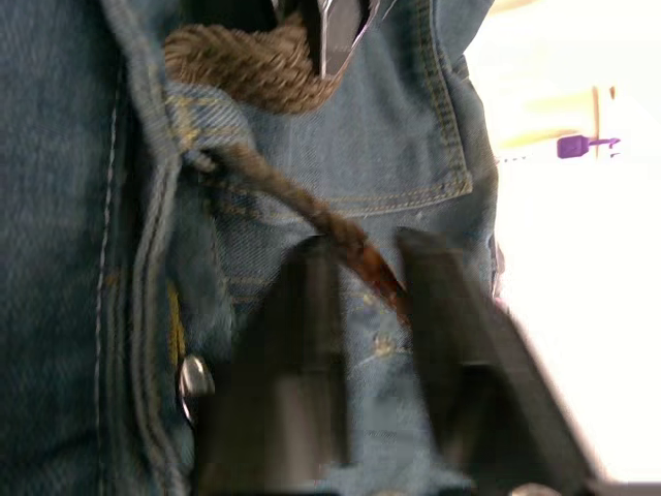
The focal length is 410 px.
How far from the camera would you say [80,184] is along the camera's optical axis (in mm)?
80

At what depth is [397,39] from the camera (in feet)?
0.82

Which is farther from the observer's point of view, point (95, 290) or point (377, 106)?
point (377, 106)

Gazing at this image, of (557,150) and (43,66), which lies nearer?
(43,66)

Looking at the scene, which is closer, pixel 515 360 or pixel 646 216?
pixel 515 360

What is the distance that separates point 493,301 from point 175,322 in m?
0.07

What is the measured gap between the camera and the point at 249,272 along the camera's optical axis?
0.12m

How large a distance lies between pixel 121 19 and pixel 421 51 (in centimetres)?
20.0

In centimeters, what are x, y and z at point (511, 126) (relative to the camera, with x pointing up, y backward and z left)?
(12.9, -45.5, -20.6)

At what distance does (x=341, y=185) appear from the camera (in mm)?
200

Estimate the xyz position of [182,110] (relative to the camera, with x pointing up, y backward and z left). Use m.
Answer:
(0.029, -0.090, 0.033)

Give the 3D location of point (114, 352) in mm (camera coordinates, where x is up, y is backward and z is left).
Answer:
(-22, -81, 43)

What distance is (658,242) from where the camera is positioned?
45.4 centimetres

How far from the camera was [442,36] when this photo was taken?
0.26m

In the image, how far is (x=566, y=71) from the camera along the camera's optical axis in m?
0.51

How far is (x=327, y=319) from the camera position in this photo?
7.0cm

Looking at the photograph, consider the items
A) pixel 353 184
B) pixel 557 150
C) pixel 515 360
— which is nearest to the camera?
pixel 515 360

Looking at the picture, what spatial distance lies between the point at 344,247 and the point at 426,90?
190 mm

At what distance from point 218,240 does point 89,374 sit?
0.05 meters

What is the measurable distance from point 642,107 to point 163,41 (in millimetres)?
568

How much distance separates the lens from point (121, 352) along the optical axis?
0.266 feet

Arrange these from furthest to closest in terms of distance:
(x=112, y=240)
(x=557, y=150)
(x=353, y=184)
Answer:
(x=557, y=150)
(x=353, y=184)
(x=112, y=240)

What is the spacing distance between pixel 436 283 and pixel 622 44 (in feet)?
1.92
